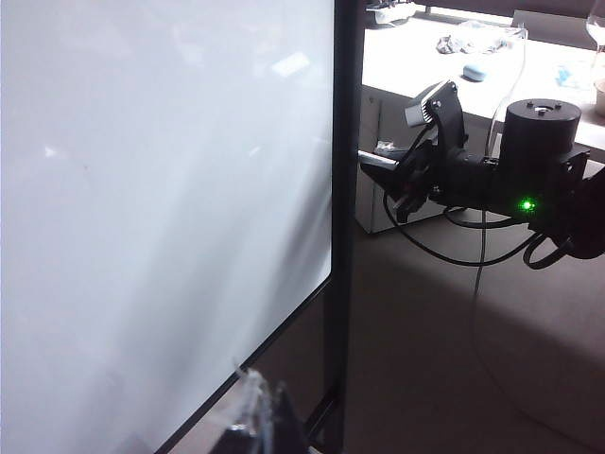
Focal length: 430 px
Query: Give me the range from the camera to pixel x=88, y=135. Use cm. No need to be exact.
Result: ~26 cm
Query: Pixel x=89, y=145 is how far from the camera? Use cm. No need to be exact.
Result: ~26 cm
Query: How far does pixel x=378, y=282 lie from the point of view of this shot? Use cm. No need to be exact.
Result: ~155 cm
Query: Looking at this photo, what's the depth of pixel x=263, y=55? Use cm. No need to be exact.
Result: ~36 cm
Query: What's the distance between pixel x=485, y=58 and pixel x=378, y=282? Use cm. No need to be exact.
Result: ~80 cm
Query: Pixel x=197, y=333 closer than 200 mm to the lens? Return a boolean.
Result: False
